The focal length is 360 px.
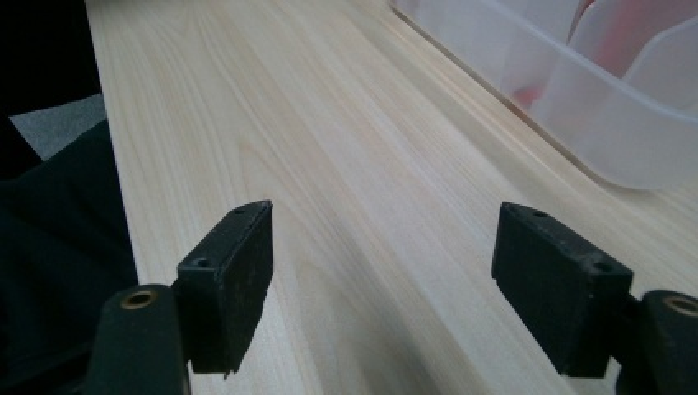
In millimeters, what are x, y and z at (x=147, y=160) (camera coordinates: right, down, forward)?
(-116, -21, 206)

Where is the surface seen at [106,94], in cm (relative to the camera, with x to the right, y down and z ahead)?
(-16.9, -7.2, 24.7)

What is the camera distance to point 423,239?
15.5cm

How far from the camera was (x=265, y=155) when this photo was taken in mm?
195

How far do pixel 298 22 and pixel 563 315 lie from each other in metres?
0.259

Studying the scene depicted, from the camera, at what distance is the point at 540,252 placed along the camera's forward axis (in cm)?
7.9

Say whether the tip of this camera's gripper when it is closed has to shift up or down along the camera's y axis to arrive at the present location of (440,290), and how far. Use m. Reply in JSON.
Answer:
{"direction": "down", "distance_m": 0.030}

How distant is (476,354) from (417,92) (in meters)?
0.140

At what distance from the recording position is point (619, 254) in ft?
0.460

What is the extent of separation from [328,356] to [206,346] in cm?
7.6

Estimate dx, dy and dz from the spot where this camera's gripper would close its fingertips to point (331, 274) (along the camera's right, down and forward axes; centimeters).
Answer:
(-1.6, 2.6, 4.0)

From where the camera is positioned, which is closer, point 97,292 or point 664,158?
point 664,158

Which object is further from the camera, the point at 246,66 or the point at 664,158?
the point at 246,66

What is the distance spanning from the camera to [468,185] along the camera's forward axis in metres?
0.167

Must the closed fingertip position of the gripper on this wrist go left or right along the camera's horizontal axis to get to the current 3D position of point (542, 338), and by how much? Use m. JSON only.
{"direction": "right", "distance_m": 0.034}

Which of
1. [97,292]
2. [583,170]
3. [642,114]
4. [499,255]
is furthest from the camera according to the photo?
[97,292]

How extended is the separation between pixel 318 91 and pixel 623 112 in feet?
0.499

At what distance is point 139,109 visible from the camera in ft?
0.765

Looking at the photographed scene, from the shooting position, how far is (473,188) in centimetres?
16.6

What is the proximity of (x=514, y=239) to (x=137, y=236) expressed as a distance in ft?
0.560

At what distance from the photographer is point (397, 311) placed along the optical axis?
14.0 centimetres

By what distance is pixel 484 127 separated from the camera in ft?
0.608

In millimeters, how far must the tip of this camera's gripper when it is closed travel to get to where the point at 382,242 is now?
47

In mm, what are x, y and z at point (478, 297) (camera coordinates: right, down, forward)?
(50, 39, 139)

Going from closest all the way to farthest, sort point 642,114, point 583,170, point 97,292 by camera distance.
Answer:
1. point 642,114
2. point 583,170
3. point 97,292

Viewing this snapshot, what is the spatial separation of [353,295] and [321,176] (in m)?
0.064
